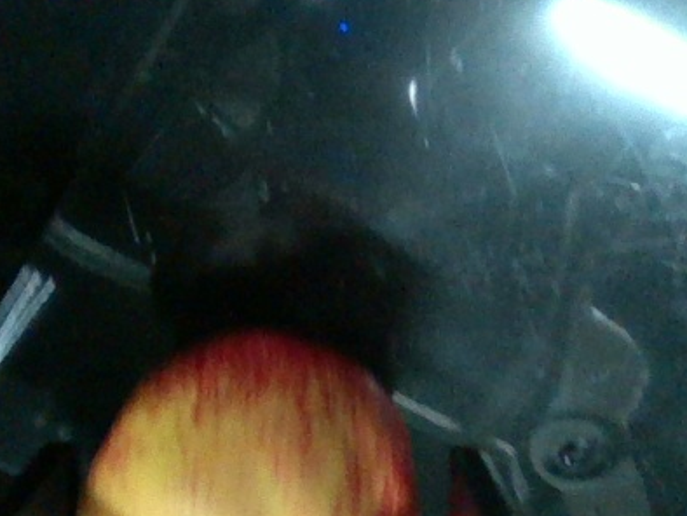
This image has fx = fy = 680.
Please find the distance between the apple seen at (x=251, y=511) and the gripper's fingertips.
The apple seen at (x=251, y=511) is 55 millimetres away.

